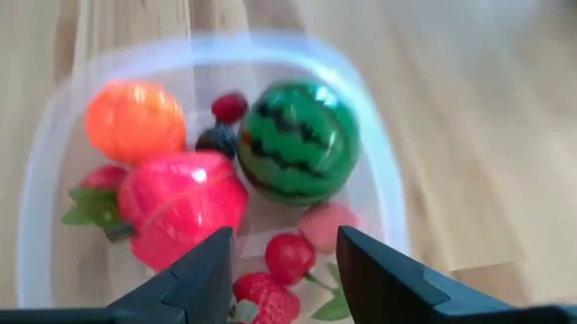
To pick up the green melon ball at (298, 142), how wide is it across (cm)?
around 5.4 cm
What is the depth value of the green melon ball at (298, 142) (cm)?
around 13.9 cm
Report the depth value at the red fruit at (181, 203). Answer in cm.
around 13.8 cm
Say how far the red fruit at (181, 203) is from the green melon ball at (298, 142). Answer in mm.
around 55 mm
